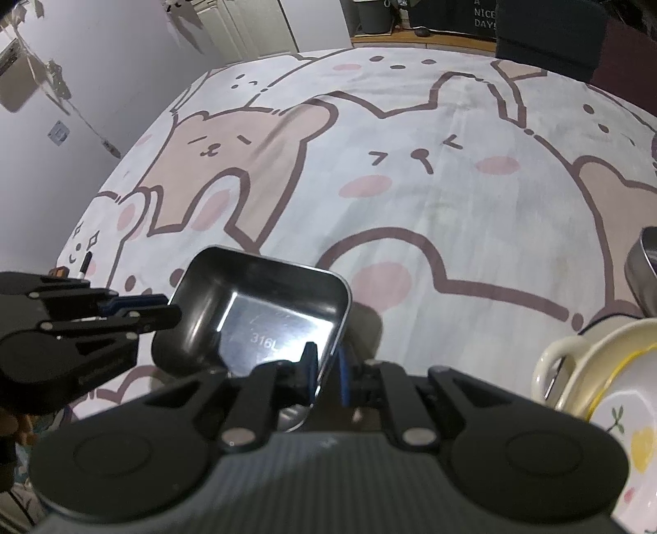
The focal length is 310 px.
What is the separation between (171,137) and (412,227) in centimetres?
46.2

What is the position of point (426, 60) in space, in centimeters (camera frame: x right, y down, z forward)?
(15.6, -34.9, 37.6)

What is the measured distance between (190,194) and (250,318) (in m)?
0.226

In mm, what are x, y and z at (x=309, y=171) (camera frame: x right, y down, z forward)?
(-20, -115, 312)

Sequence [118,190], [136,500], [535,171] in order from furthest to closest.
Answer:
[118,190], [535,171], [136,500]

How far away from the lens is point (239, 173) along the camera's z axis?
34.2 cm

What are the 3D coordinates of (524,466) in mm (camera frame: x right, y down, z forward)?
(37, 35, 40)

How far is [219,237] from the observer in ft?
0.991

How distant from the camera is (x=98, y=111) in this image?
593mm

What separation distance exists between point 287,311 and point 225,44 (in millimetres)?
2760

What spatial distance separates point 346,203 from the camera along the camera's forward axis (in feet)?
0.917

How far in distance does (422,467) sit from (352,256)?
21.3 centimetres

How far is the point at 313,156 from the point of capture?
1.055 ft

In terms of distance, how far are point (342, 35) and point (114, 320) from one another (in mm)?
2239

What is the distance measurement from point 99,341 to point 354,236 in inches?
8.21

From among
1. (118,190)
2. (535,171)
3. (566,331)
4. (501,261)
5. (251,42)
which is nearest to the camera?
(566,331)

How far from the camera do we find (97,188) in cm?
68.9

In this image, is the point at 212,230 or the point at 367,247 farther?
the point at 212,230

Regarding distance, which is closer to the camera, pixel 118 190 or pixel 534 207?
pixel 534 207

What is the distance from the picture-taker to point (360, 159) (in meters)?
0.302

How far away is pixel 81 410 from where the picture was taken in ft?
0.827

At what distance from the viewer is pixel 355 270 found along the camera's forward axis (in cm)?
24.6
